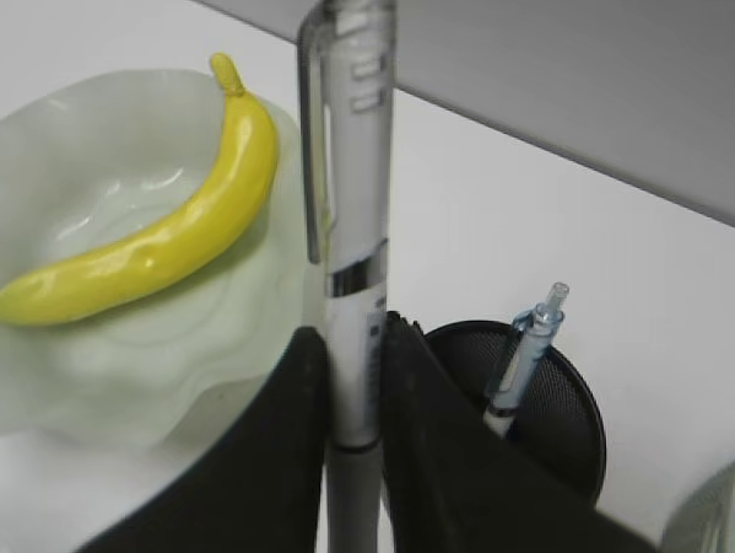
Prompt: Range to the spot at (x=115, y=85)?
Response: Around 359 millimeters.

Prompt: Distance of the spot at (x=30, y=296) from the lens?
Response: Around 312 millimeters.

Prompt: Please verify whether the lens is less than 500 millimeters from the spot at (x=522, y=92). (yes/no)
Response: Yes.

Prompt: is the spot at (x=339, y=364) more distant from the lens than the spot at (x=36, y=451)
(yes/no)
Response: No.

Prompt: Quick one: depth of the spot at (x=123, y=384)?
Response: Around 318 millimeters.

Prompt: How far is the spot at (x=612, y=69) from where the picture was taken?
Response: Around 334 millimeters.

